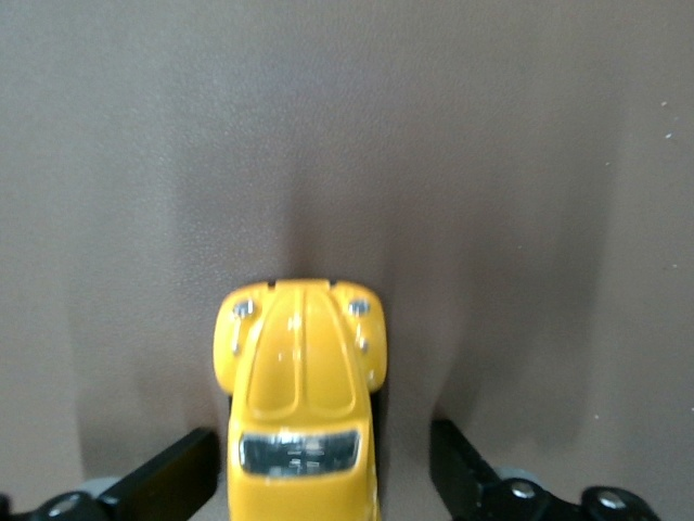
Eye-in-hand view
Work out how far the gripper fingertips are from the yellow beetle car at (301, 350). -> Looks like 0.070 meters.
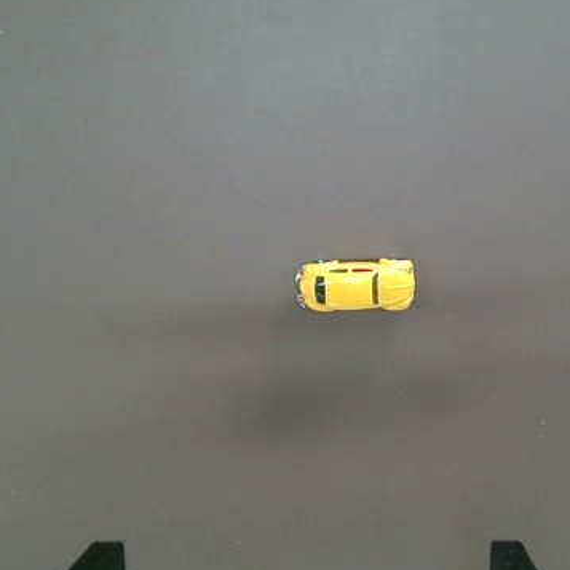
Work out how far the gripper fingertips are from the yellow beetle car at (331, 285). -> Looks like 0.402 meters.
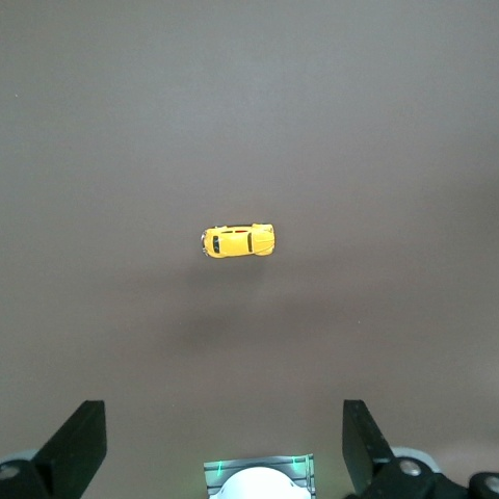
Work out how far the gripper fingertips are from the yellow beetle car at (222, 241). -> Looks like 0.435 meters.
